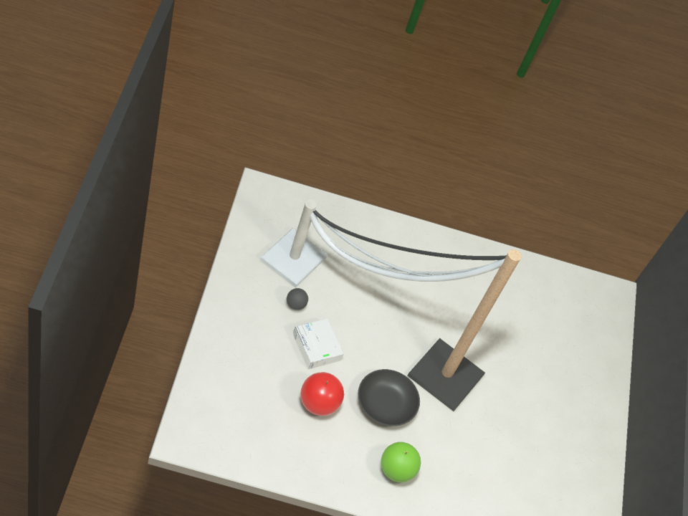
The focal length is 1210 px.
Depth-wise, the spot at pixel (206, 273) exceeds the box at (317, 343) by 0.88 m.
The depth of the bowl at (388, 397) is 2.29 m.
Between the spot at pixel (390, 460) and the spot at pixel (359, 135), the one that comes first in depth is the spot at pixel (390, 460).
